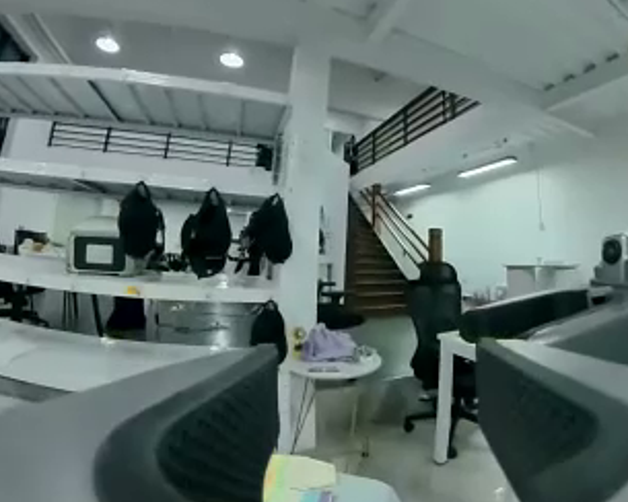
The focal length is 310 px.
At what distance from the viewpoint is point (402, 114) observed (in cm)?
517.7

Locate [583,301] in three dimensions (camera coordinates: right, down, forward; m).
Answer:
(0.188, 0.044, 0.172)

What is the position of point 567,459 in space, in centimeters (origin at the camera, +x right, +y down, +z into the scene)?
(4.9, 4.7, 4.7)

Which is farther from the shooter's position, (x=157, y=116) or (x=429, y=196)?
(x=429, y=196)

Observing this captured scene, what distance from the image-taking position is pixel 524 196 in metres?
3.904

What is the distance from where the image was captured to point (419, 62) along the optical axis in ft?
6.592

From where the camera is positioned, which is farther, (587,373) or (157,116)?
(157,116)

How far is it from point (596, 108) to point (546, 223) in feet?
5.698

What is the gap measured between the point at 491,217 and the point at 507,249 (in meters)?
0.638

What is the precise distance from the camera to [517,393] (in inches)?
2.68

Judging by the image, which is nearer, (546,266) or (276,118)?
(276,118)

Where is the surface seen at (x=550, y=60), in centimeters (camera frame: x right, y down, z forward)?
(200.7, -160.8, 184.5)

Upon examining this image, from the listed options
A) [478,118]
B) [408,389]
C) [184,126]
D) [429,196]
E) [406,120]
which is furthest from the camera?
[429,196]

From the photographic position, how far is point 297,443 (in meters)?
1.742

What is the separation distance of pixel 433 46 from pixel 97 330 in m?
3.518

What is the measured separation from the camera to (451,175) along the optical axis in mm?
5396

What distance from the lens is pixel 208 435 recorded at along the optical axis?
2.65 inches

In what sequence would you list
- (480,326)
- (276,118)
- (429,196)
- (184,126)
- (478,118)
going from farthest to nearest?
(429,196)
(478,118)
(184,126)
(276,118)
(480,326)

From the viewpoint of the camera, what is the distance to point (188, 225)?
1.139 meters

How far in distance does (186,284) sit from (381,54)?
197.4 centimetres

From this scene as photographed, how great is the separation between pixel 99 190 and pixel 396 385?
2.198 metres

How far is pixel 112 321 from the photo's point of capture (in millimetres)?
2749

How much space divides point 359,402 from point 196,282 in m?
1.374
